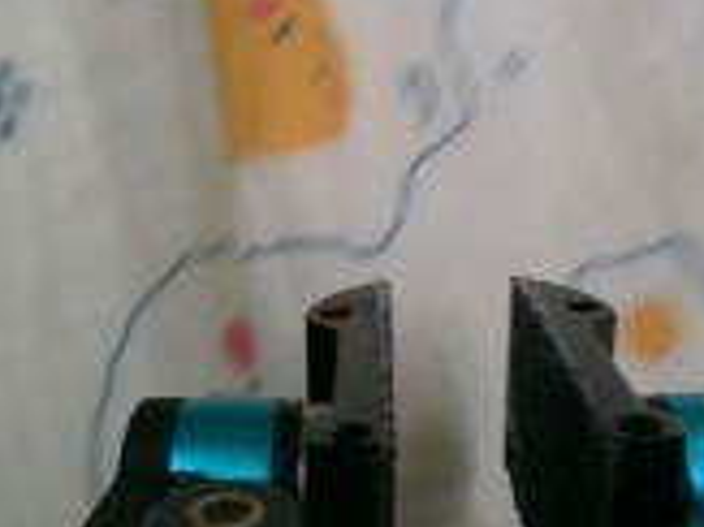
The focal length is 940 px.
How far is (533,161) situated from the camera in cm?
15.7

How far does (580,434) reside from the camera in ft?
0.265

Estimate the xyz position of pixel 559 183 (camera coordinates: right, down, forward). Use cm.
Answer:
(3.4, -1.3, 15.5)

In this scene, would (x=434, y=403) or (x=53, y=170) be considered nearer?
(x=434, y=403)

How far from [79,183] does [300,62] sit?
4.3 cm

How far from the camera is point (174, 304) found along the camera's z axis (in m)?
0.148

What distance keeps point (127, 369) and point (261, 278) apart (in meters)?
0.025

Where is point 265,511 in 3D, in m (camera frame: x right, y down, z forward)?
(-0.006, 0.018, 0.067)

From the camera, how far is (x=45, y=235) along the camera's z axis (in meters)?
0.155

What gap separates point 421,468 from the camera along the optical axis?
0.136 metres

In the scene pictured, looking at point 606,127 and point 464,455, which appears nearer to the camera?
point 464,455

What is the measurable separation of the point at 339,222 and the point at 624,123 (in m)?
0.051

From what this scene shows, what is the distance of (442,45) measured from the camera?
6.59 inches

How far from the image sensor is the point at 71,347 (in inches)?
5.76

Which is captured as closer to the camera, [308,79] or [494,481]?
[494,481]

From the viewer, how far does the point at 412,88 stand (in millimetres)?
164

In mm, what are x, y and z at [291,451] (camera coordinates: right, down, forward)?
(-5, 16, 79)

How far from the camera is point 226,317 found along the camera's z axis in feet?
0.483

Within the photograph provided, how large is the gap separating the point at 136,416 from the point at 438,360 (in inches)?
2.65

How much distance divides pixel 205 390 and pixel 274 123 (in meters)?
0.048
